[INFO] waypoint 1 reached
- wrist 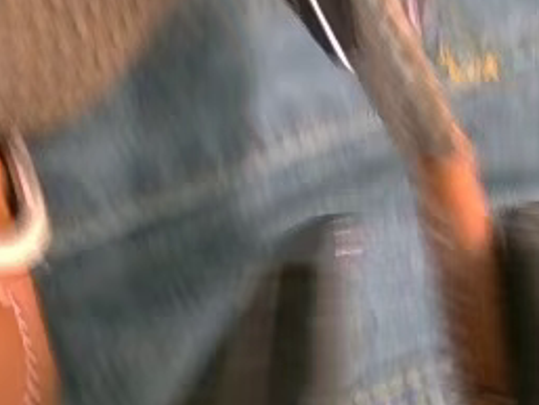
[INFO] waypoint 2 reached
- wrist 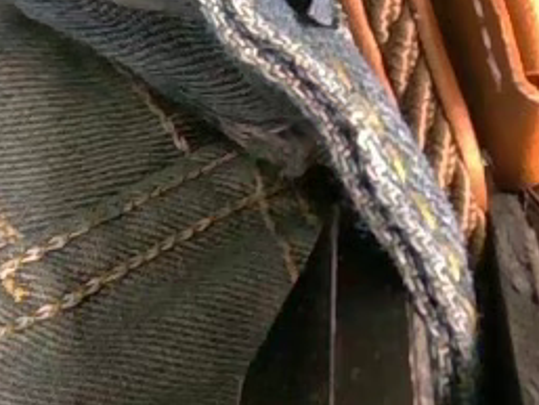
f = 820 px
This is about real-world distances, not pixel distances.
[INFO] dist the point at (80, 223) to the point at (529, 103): 5.7 cm
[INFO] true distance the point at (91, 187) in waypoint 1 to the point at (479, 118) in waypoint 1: 9.0 cm
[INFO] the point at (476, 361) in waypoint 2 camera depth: 6.7 cm
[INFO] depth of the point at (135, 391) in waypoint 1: 13.7 cm
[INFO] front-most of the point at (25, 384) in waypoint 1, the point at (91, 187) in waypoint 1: the point at (25, 384) in waypoint 1
